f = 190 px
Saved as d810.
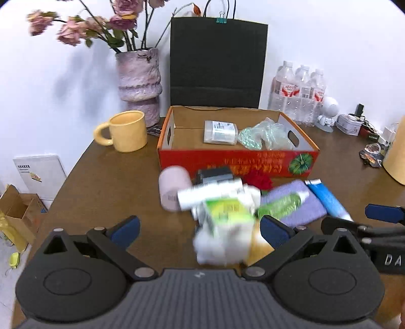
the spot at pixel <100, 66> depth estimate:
19.8 in
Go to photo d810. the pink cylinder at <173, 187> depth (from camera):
10.9 in
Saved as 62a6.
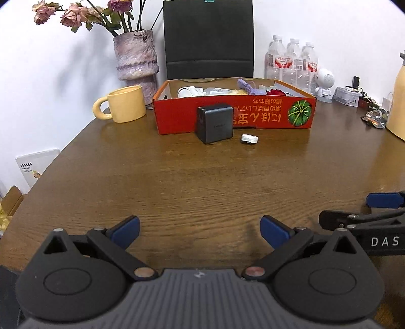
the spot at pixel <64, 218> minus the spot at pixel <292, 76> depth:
-14.2 in
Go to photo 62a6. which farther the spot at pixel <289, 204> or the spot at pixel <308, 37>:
The spot at pixel <308, 37>
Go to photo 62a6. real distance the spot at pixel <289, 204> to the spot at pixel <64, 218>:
10.6 in
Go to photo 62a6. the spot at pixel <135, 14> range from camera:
17.2 in
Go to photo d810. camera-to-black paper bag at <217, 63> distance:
16.9 in
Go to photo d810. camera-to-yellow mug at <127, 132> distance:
16.0 in
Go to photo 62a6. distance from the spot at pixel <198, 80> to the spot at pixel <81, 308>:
21.3 in
